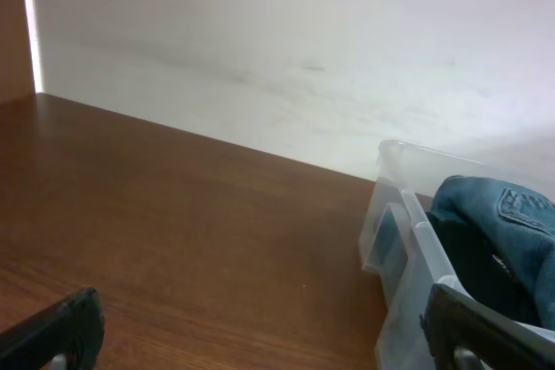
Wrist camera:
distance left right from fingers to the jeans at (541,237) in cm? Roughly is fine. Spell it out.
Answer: nineteen centimetres to the right
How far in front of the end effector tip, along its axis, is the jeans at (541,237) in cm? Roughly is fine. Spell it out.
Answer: twelve centimetres
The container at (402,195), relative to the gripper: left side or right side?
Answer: right
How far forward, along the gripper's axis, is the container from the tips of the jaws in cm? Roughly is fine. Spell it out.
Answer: eighteen centimetres
